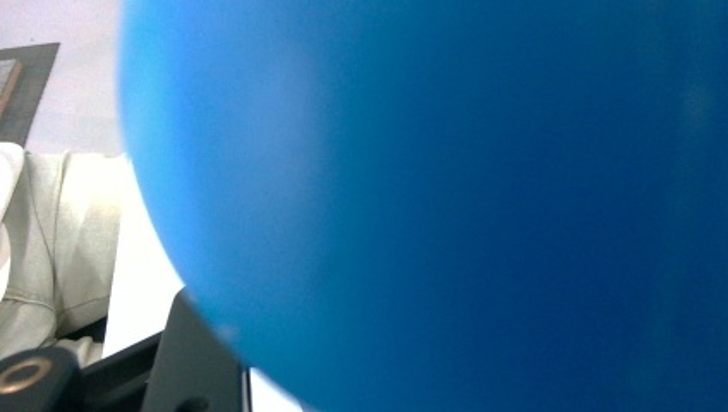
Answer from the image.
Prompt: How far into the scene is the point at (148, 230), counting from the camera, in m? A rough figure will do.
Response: 0.20 m

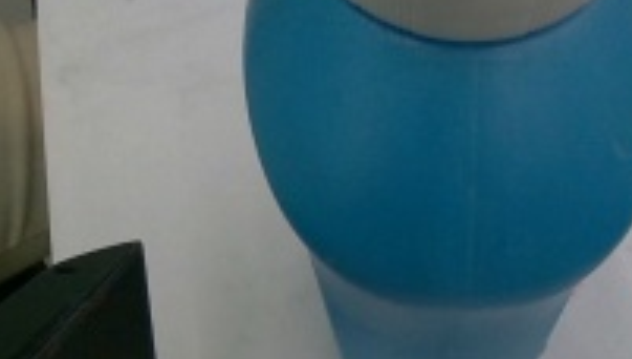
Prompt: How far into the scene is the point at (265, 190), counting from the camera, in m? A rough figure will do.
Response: 0.26 m

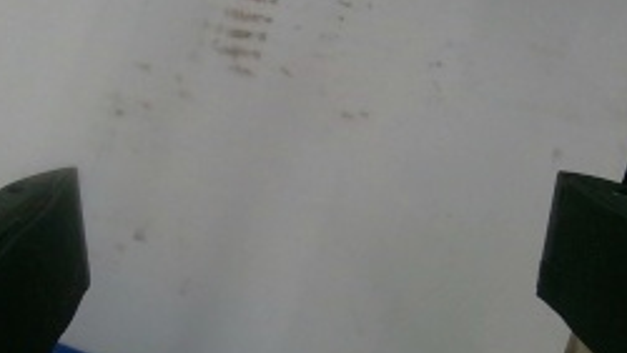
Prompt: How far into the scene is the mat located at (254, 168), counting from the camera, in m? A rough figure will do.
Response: 0.32 m

